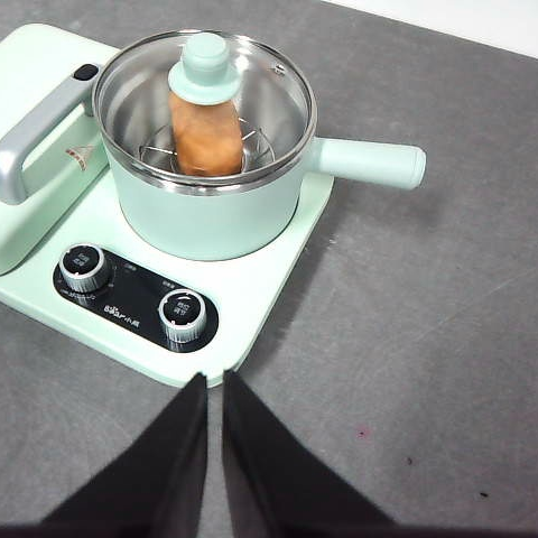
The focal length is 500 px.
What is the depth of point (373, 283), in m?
0.45
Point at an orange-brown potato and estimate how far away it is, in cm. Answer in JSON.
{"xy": [207, 131], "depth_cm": 35.5}
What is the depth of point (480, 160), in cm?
52.8
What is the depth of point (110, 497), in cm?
7.2
